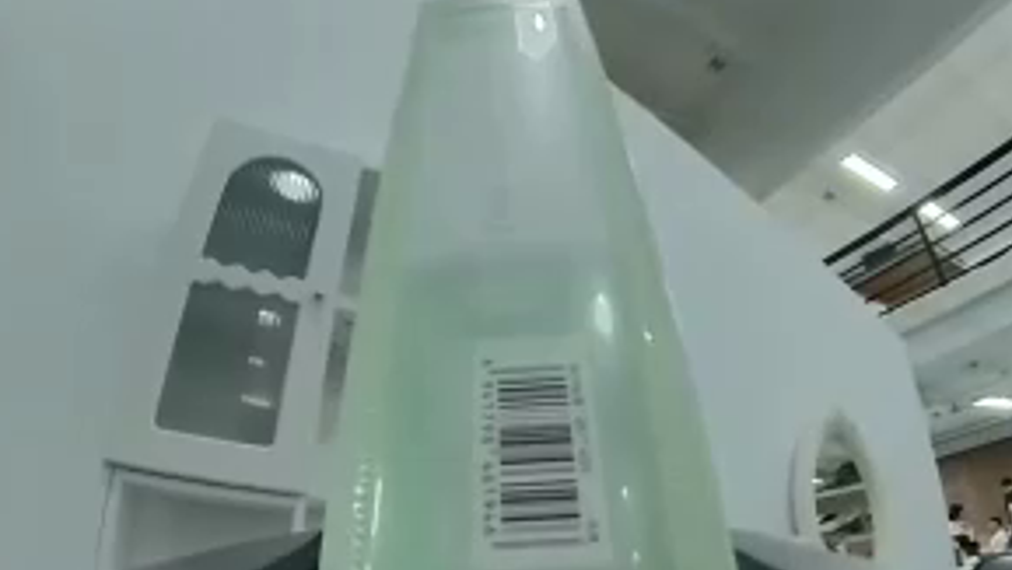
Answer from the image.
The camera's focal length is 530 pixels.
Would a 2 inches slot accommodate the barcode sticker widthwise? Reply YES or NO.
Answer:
YES
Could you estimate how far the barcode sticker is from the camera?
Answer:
3.8 inches
